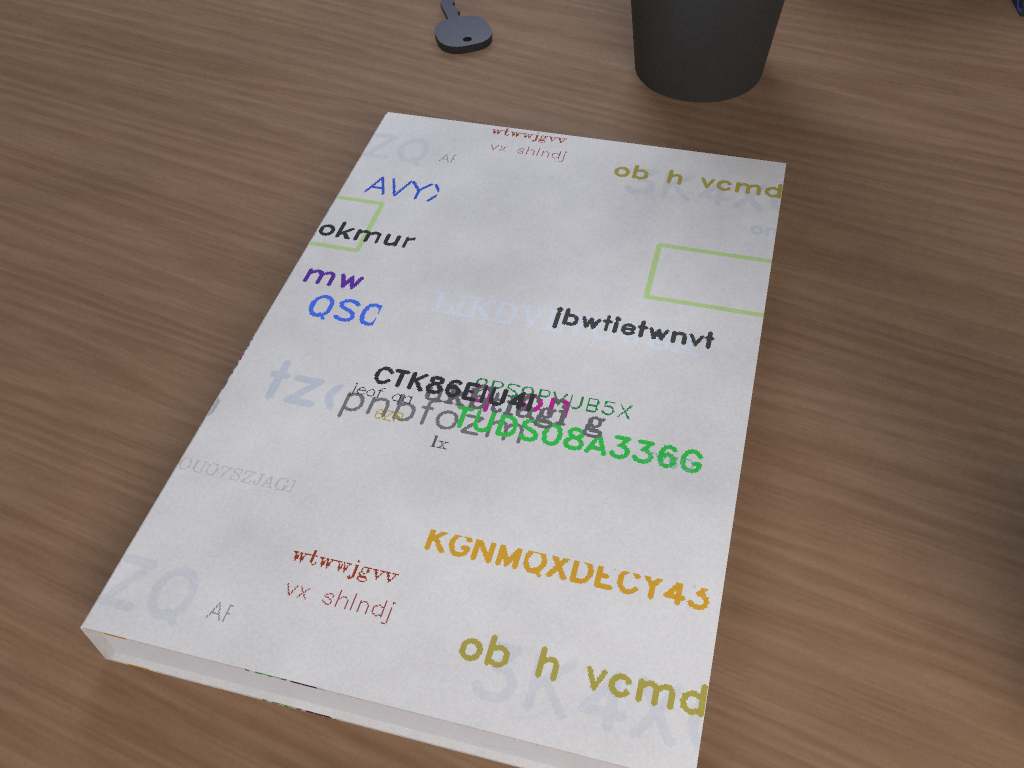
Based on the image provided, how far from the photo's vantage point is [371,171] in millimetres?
351

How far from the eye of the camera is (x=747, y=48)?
0.384 metres

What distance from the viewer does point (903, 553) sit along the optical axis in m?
0.264

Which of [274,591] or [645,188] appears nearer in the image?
[274,591]

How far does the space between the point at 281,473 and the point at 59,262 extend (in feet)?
0.492

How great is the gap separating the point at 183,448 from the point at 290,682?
93 mm

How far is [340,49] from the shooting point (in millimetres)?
439

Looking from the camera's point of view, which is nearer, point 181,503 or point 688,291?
point 181,503

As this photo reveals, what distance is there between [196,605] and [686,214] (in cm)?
19.7

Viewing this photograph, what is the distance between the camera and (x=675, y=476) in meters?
0.261

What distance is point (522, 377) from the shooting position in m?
0.285

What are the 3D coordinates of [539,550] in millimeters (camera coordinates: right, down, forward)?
(7, 42, 248)

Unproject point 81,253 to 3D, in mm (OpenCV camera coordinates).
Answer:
(-157, -48, 357)

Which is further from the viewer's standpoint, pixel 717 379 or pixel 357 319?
pixel 357 319

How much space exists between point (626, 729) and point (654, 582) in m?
0.038

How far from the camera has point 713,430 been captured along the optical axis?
0.270 meters

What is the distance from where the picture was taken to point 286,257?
35.1 centimetres
